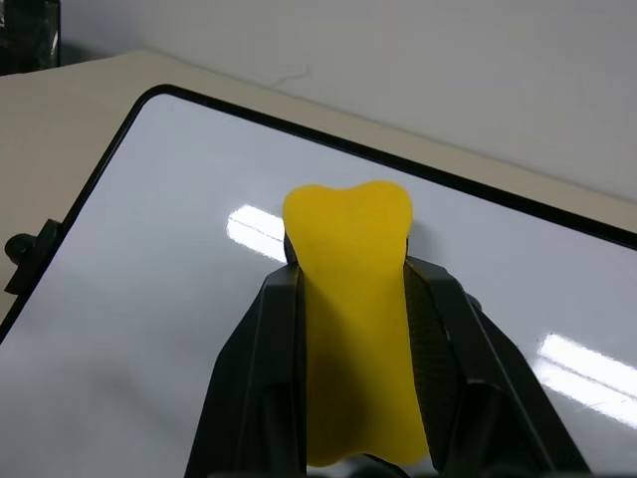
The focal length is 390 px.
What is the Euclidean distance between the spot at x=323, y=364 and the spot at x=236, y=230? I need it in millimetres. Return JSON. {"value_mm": 72}
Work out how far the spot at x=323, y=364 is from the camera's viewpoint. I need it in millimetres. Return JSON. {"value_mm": 91}
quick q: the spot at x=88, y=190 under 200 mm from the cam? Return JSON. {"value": true}
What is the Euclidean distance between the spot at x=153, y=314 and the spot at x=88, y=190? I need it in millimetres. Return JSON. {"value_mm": 68}
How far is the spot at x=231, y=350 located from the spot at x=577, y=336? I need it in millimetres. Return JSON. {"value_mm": 104}
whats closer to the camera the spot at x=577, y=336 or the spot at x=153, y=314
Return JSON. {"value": "spot at x=577, y=336"}
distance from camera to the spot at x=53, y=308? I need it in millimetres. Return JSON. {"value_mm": 157}
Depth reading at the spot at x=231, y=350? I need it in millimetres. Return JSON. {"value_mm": 68}
